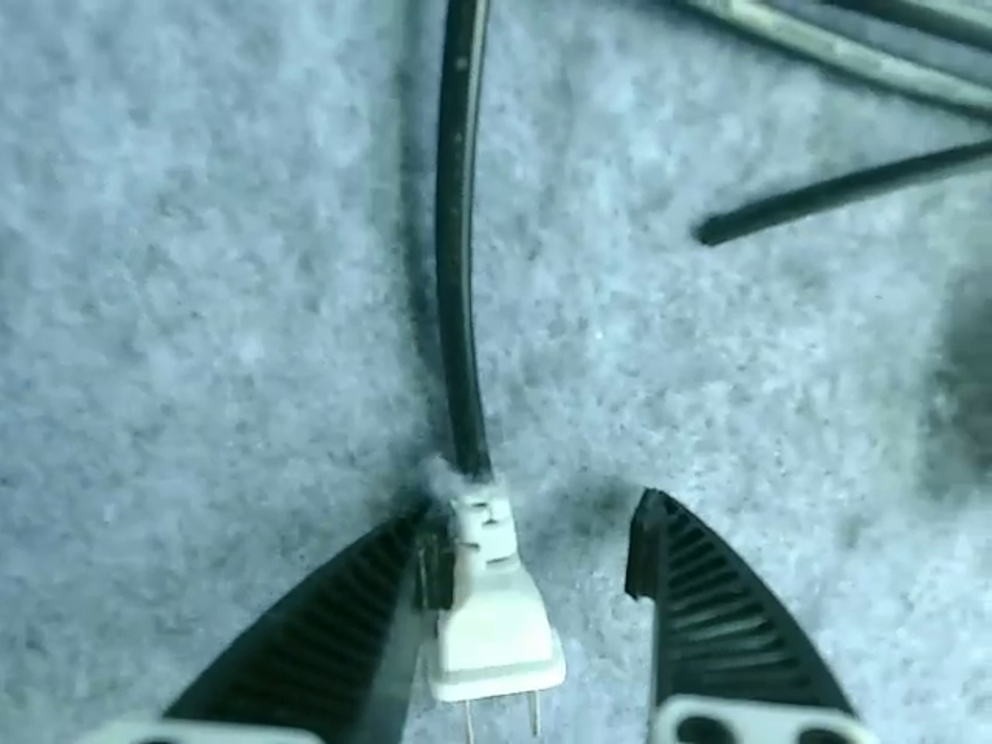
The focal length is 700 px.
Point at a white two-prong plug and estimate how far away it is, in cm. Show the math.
Location: (498, 644)
Edge pixels: (475, 485), (499, 694)
Apparent size = sqrt((499 - 475)^2 + (694 - 485)^2) = 210 px
Physical size: about 3.3 cm
Depth = focal length * physical size / apparent size = 700 * 3.3 / 210 = 11.0 cm
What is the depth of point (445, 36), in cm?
8.9
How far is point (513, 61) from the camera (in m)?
0.093
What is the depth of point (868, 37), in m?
0.100
